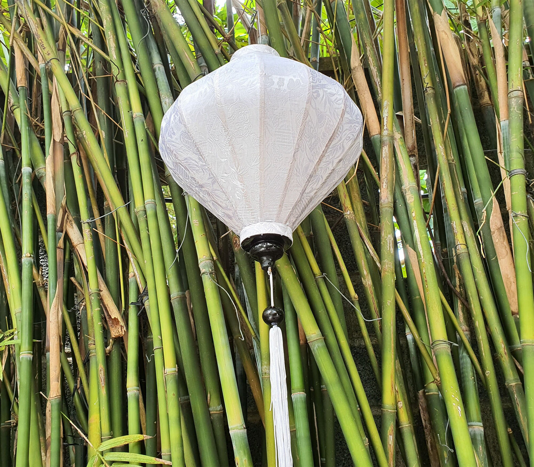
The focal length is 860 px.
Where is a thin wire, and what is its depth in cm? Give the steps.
Pixel: (184, 232)
Endpoints: (170, 270), (186, 193)
Size in pixels = sqrt((186 - 170)^2 + (270 - 193)^2) = 79 px
Real size: about 16.1 cm
Distance = focal length * real size / size in pixels = 860 * 16.1 / 79 = 175.3 cm
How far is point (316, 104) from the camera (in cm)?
145.7
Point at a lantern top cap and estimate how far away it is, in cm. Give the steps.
Pixel: (254, 50)
Endpoints: (231, 55), (274, 49)
Size in pixels = sqrt((274 - 231)^2 + (55 - 49)^2) = 43 px
Real size: about 7.6 cm
Distance = focal length * real size / size in pixels = 860 * 7.6 / 43 = 152.0 cm
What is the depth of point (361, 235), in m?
1.749
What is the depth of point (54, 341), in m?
1.721
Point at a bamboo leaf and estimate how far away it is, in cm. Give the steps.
Pixel: (134, 458)
Endpoints: (104, 455), (171, 463)
Size in pixels = sqrt((171 - 104)^2 + (463 - 455)^2) = 67 px
Real size: about 12.0 cm
Distance = focal length * real size / size in pixels = 860 * 12.0 / 67 = 154.0 cm
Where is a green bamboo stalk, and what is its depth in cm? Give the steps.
Pixel: (186, 341)
Endpoints: (154, 177), (210, 463)
Size in pixels = sqrt((210 - 154)^2 + (463 - 177)^2) = 291 px
Real size: about 55.6 cm
Distance = focal length * real size / size in pixels = 860 * 55.6 / 291 = 164.3 cm
